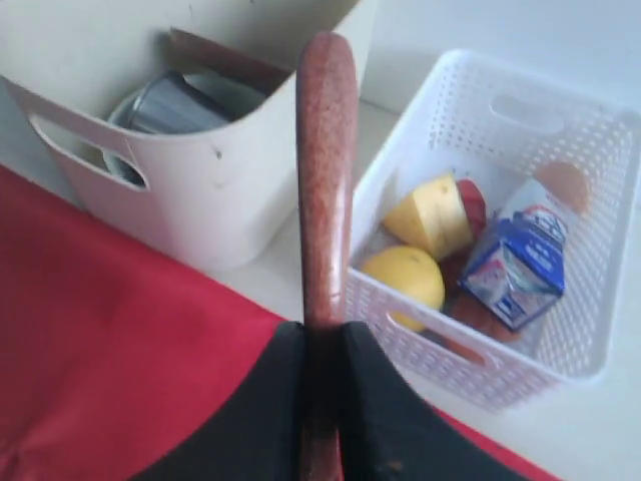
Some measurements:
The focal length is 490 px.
Query: Along the viewing direction, how far away is the white lattice basket @ (x=601, y=200) (mm)? Use a full sentence.
Result: From where the picture was taken, the white lattice basket @ (x=601, y=200) is about 335 mm away.
Query: Along the viewing direction, how far away is point (x=464, y=242) (mm)? Use a full sentence.
Result: From where the picture was taken, point (x=464, y=242) is about 323 mm away.
Query: Along the viewing direction, how far away is the lemon @ (x=403, y=276) (mm)? Use a full sentence.
Result: From where the picture was taken, the lemon @ (x=403, y=276) is about 291 mm away.
